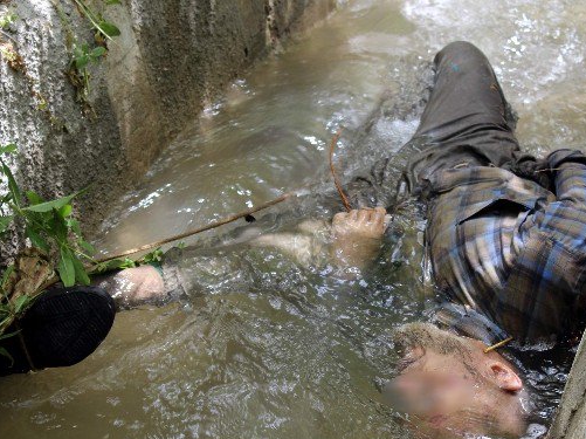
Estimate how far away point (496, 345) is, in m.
2.221
